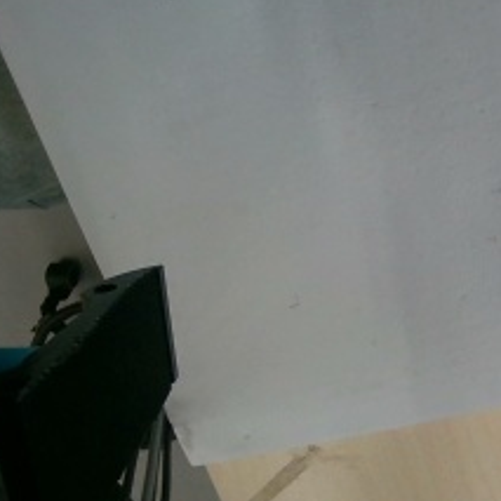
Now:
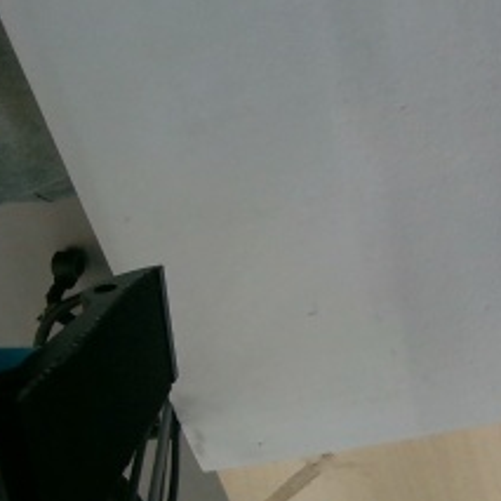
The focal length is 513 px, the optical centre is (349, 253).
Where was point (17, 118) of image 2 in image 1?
[11, 126]
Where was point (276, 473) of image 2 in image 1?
[265, 468]
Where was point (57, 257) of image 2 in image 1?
[51, 269]
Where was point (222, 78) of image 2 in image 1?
[203, 81]
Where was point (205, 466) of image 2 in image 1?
[194, 461]
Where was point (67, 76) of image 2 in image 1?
[56, 81]
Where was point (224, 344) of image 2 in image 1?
[211, 338]
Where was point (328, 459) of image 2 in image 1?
[315, 453]
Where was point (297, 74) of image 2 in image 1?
[274, 75]
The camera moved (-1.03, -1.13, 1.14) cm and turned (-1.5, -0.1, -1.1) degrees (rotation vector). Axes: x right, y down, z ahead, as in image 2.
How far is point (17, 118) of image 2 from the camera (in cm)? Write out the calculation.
In image 1: (11, 126)
Lens distortion: small
With the camera's turn undone = (11, 126) rotated by (1.5, 0.1, 1.1) degrees = (13, 105)
Shift in y = 105 - 118 = -13 px
Pixels from centre = 105 - 253 = -148 px
Depth = (focal length × move down - pixels from centre × move ahead) / shift = (513 × (-1.13) - (-148) × 1.14) / (-13) = (-579.69 - (-168.72)) / (-13) = -410.97 / (-13) = 31.6 cm
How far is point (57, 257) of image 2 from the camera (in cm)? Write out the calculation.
In image 1: (51, 269)
Lens distortion: small
With the camera's turn undone = (51, 269) rotated by (1.5, 0.1, 1.1) degrees = (52, 250)
Shift in y = 250 - 257 = -7 px, too small to triangulate
Depth by eye ≈ 85.2 cm
